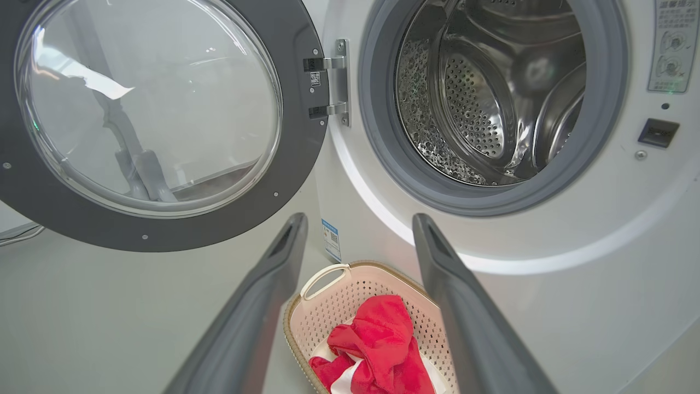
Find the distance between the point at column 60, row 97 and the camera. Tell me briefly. 25.4 centimeters from the camera.
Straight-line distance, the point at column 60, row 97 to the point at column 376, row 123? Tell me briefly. approx 37.7 centimeters
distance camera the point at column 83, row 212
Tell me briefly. Roughly 32.1 centimeters from the viewpoint.
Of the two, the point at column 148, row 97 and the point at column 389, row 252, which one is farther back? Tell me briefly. It's the point at column 389, row 252.
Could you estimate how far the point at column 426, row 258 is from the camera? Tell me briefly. 8.4 centimeters, roughly.
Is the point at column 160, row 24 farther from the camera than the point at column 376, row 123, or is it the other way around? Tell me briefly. The farther one is the point at column 376, row 123.
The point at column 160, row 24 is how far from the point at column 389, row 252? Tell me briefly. I'd say 45.0 centimeters.
